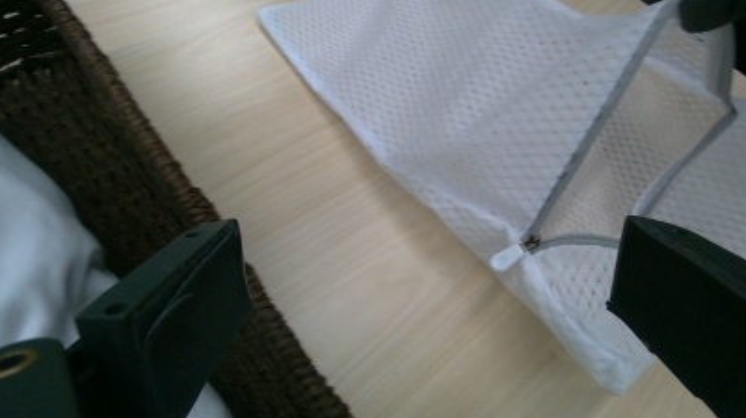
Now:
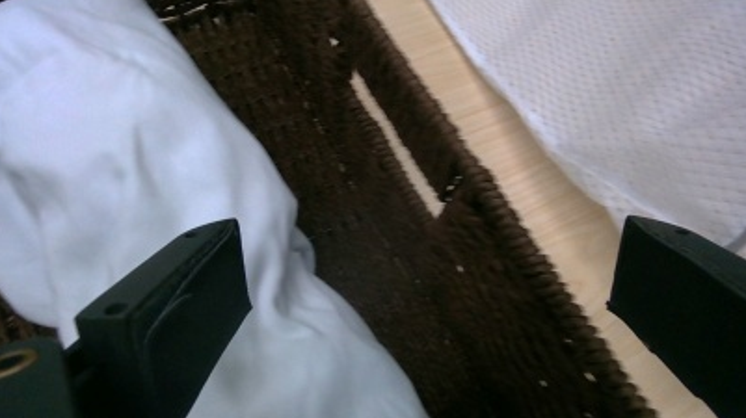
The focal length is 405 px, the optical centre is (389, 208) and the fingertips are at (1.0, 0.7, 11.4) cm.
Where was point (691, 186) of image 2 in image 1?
[492, 179]
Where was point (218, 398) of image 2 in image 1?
out of view
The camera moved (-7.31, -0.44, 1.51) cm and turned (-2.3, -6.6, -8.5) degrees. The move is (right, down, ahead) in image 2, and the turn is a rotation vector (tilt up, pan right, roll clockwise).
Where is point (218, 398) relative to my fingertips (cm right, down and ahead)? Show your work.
Same point in image 1: out of view, so can't triangulate
Depth by eye ≈ 12.4 cm
Right of the camera = (x − centre x) × depth / focal length = (218 − 389) × 12.4 / 405 = -5.2 cm
Down from the camera = (y − centre y) × depth / focal length = (398 − 208) × 12.4 / 405 = 5.8 cm
Offset = (right, down, depth) − fingertips = (-5.2, 5.8, 12.4) − (1.0, 0.7, 11.4) = (-6.2, 5.1, 1.0) cm
Is that point where the fingertips would close? no
